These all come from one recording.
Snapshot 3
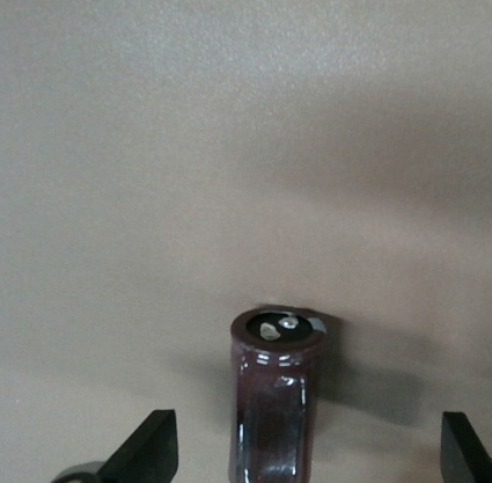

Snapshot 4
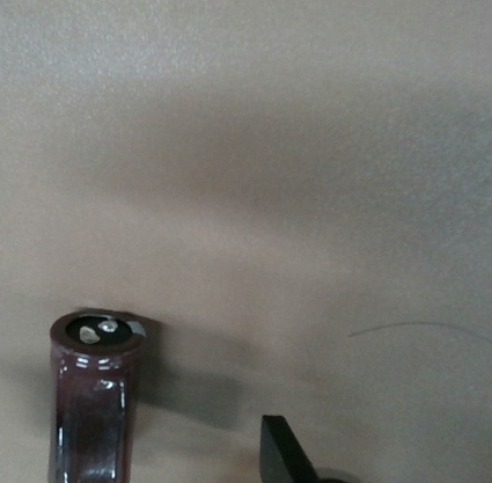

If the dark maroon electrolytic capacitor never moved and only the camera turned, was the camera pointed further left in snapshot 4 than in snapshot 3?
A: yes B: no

B

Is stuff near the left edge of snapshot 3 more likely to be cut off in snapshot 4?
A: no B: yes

B

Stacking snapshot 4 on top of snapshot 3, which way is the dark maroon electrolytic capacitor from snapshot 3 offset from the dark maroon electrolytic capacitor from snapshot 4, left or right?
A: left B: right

B

